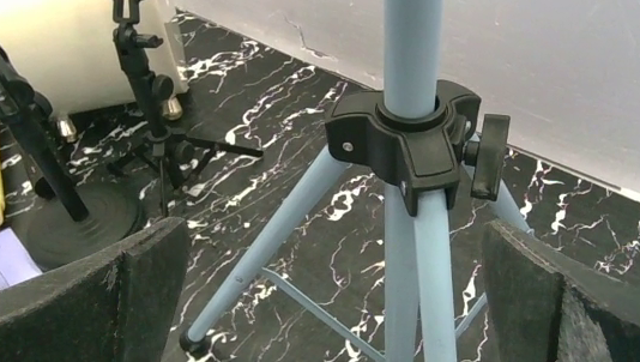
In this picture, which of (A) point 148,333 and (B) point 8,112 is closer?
(A) point 148,333

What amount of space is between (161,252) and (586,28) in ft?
1.572

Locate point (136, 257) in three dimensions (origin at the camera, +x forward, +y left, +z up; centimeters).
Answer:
(11.8, 4.0, -1.7)

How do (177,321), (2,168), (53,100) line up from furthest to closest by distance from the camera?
(2,168), (53,100), (177,321)

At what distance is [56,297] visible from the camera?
0.294 feet

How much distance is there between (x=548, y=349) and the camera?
9.7cm

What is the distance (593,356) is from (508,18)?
1.664ft

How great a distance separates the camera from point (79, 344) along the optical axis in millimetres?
95

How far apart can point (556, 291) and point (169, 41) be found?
54.7 centimetres

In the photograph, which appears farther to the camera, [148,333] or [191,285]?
[191,285]

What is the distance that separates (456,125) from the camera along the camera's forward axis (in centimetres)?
18.6

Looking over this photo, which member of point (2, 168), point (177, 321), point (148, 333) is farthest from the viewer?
point (2, 168)

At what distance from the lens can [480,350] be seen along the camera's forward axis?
0.422m

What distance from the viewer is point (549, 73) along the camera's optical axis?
0.524m

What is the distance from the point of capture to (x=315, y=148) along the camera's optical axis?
0.609 m

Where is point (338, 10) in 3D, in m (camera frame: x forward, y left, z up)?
(0.668, -0.025, 0.221)

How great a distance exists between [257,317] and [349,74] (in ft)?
1.203

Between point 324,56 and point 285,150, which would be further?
point 324,56

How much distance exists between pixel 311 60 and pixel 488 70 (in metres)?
0.264

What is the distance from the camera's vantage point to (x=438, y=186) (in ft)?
0.573

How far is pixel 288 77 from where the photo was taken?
0.711m

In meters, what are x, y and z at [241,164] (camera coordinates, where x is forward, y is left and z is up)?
(0.598, 0.088, 0.019)
